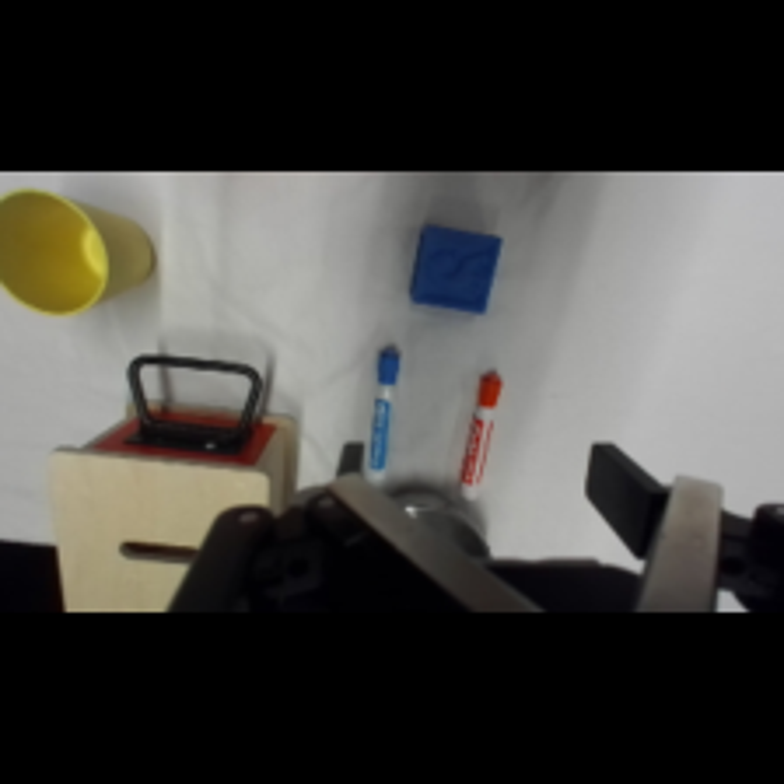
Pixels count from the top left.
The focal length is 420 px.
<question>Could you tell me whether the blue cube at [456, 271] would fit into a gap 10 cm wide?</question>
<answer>Yes.</answer>
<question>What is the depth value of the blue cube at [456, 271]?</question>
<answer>Its depth is about 30.1 cm.</answer>
